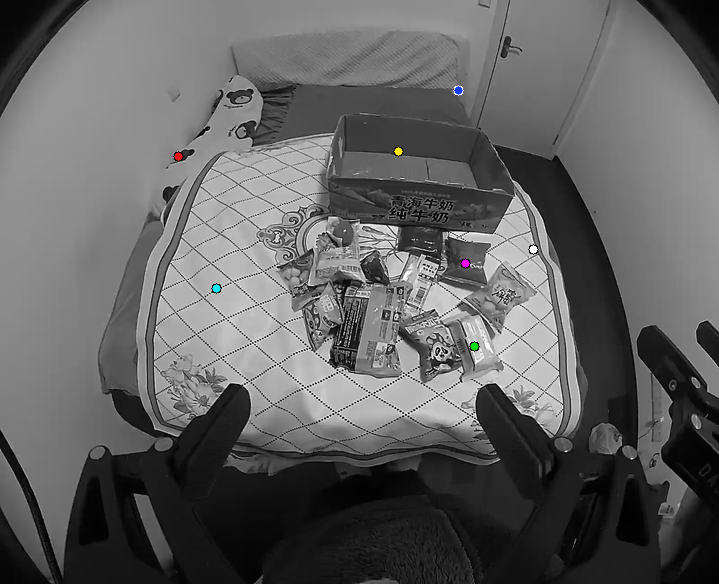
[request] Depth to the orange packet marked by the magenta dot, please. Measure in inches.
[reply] The depth is 16.5 in.
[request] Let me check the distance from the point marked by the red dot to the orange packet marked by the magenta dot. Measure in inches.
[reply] I'd say 53.3 in.
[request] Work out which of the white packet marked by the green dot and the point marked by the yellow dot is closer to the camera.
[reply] That's the white packet marked by the green dot.
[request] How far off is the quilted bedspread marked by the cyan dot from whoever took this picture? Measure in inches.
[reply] Its depth is about 14.6 in.
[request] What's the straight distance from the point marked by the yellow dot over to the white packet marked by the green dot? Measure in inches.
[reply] Approximately 18.6 in.
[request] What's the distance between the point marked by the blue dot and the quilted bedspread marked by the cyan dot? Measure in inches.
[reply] Roughly 77.5 in.
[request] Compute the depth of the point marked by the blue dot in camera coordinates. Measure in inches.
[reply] Close to 54.8 in.
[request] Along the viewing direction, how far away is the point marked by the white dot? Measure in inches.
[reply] Roughly 19.4 in from the viewpoint.
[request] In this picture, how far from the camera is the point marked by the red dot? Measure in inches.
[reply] The camera is 38.5 in from the point marked by the red dot.
